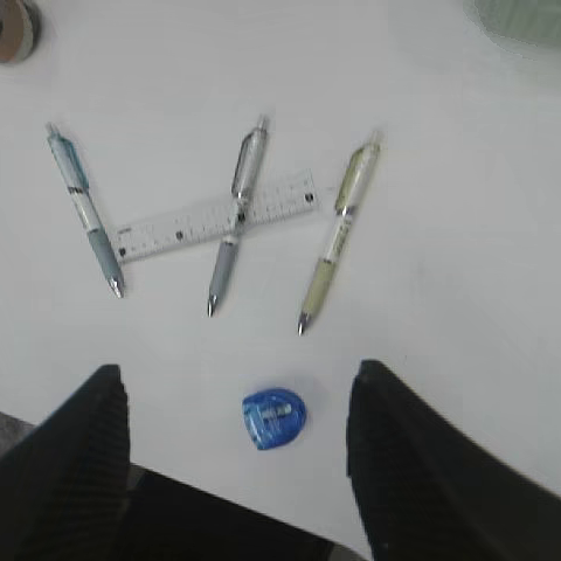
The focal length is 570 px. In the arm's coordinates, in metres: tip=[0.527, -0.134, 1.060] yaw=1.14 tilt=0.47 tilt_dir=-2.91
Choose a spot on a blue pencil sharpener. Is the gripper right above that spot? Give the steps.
Blue pencil sharpener: at (274, 411)
Where the gripper would land: (348, 270)
Error right in the image ≈ -0.047 m
Error up in the image ≈ -0.092 m
Image right, in the arm's axes = (cos(yaw), sin(yaw)) = (cos(1.14), sin(1.14)) = (0.418, 0.909)
Image up, in the arm's axes = (-sin(yaw), cos(yaw)) = (-0.909, 0.418)
Move = error right × image right + error up × image up = -0.047 × (0.418, 0.909) + (-0.092) × (-0.909, 0.418) = (0.064, -0.081) m
Goal = tip + move = (0.527, -0.134) + (0.064, -0.081) = (0.591, -0.215) m
Length of the move = √(0.064² + (-0.081)²) = 0.103 m
Lined up (within 0.02 m)? 0.103 ≥ 0.02, so no
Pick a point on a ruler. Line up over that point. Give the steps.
Ruler: at (289, 198)
Where the gripper would land: (348, 270)
Error right in the image ≈ -0.042 m
Error up in the image ≈ 0.050 m
Image right, in the arm's axes = (cos(yaw), sin(yaw)) = (cos(1.14), sin(1.14)) = (0.418, 0.909)
Image up, in the arm's axes = (-sin(yaw), cos(yaw)) = (-0.909, 0.418)
Move = error right × image right + error up × image up = -0.042 × (0.418, 0.909) + 0.050 × (-0.909, 0.418) = (-0.063, -0.017) m
Goal = tip + move = (0.527, -0.134) + (-0.063, -0.017) = (0.464, -0.151) m
Length of the move = √((-0.063)² + (-0.017)²) = 0.065 m
Lined up before moving (within 0.02 m)? 0.065 ≥ 0.02, so no
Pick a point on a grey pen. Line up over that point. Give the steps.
Grey pen: at (63, 149)
Where the gripper would land: (348, 270)
Error right in the image ≈ -0.216 m
Error up in the image ≈ 0.090 m
Image right, in the arm's axes = (cos(yaw), sin(yaw)) = (cos(1.14), sin(1.14)) = (0.418, 0.909)
Image up, in the arm's axes = (-sin(yaw), cos(yaw)) = (-0.909, 0.418)
Move = error right × image right + error up × image up = -0.216 × (0.418, 0.909) + 0.090 × (-0.909, 0.418) = (-0.172, -0.159) m
Goal = tip + move = (0.527, -0.134) + (-0.172, -0.159) = (0.355, -0.293) m
Length of the move = √((-0.172)² + (-0.159)²) = 0.234 m
Lined up before moving (within 0.02 m)? 0.234 ≥ 0.02, so no
